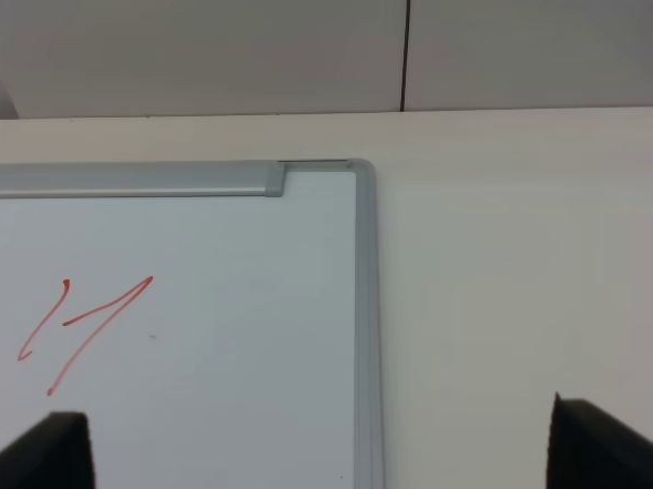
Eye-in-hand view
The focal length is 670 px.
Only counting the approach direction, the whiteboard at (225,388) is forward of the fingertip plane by 10.4 inches.
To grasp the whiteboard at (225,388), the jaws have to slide left.
